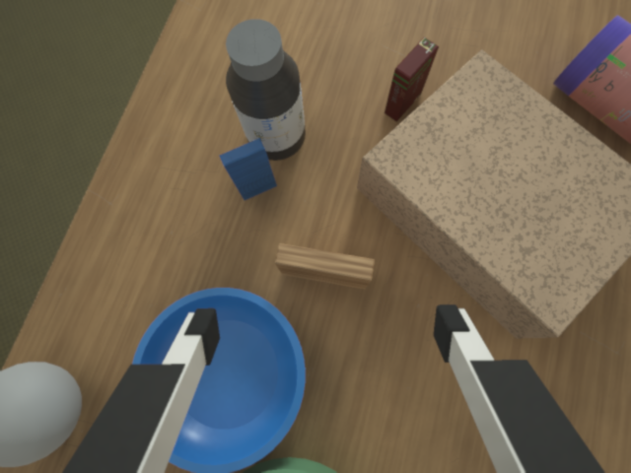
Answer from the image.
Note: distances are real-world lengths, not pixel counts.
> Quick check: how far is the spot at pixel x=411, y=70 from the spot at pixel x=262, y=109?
10.1 centimeters.
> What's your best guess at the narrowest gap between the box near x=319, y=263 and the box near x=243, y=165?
5.2 centimeters.
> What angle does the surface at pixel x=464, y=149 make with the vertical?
90 deg.
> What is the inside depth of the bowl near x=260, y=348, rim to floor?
2.3 centimeters.
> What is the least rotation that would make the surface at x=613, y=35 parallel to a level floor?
11 deg.
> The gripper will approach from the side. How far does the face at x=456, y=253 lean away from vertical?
0 deg.
